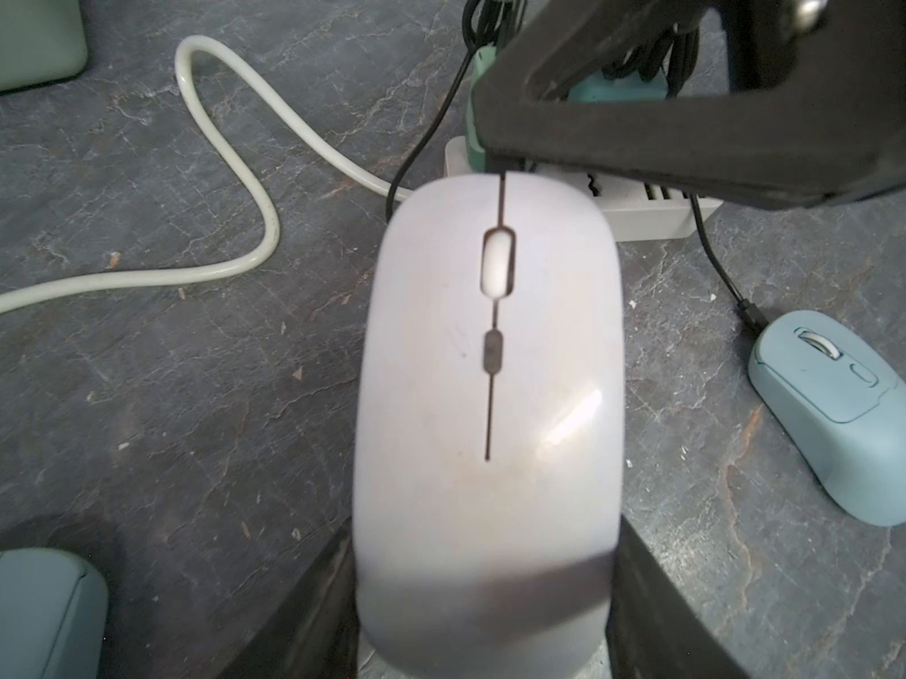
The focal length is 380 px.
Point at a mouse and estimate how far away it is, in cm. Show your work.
Location: (489, 475)
Edges: (356, 423), (622, 428)
Apparent size = √((622 − 356)² + (428 − 423)²) = 266 px
Real size ≈ 5.7 cm
Distance = focal length × real size ÷ apparent size = 380 × 5.7 ÷ 266 = 8.1 cm
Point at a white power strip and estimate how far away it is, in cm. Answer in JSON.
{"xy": [640, 218], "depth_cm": 21.3}
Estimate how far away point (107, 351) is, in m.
0.177
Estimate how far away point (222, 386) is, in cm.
17.9
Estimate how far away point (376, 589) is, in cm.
7.7
